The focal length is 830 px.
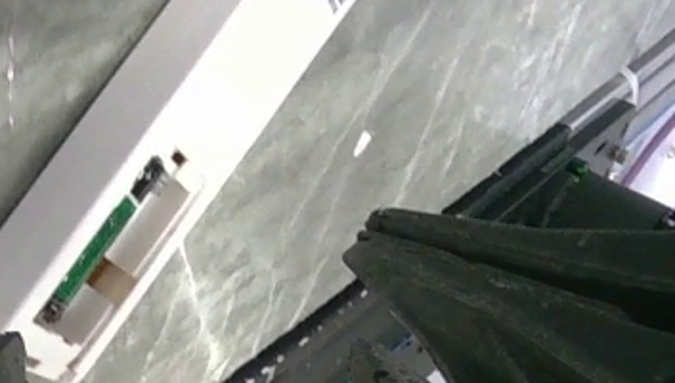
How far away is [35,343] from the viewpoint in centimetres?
17.6

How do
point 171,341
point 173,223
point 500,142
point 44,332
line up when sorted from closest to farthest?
point 44,332 → point 173,223 → point 171,341 → point 500,142

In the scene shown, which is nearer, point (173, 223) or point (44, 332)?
point (44, 332)

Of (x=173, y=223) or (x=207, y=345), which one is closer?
(x=173, y=223)

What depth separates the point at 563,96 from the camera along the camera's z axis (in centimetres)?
46.3

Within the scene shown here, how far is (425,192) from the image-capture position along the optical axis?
0.370 m

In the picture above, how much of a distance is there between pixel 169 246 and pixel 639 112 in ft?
1.583

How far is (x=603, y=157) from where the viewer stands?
0.545 metres

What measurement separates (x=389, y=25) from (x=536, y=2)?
11.7 cm

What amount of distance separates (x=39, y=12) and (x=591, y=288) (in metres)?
0.125

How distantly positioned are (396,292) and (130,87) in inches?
3.04

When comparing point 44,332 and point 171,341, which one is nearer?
point 44,332

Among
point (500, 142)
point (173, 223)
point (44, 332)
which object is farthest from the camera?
point (500, 142)

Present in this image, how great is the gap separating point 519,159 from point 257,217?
9.00 inches

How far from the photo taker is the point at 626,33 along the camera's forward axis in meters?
0.503

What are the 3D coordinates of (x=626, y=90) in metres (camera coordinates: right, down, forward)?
(0.177, -0.061, 0.552)

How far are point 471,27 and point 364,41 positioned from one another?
2.93 inches

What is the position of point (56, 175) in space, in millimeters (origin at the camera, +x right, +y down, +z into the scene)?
(-62, -4, 178)

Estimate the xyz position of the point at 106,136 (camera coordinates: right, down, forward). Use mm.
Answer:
(-51, -12, 178)

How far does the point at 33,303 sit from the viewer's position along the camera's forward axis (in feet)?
0.551

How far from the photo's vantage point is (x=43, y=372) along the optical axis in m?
0.184

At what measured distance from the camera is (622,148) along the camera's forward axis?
0.575m

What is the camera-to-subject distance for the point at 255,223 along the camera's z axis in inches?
10.53
